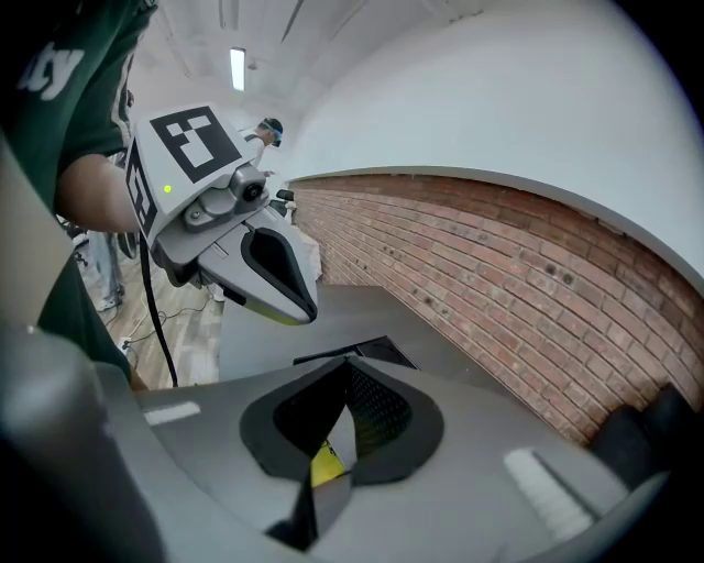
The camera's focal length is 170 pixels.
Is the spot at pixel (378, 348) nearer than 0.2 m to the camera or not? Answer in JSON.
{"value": false}
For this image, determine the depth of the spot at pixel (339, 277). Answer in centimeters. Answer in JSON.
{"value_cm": 142.9}
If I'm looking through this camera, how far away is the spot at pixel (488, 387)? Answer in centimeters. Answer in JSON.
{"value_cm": 42.1}
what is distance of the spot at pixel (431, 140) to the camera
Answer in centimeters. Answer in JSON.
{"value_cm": 61.4}
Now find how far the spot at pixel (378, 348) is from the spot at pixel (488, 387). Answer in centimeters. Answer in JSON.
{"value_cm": 46.9}
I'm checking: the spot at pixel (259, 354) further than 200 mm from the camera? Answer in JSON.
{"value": true}
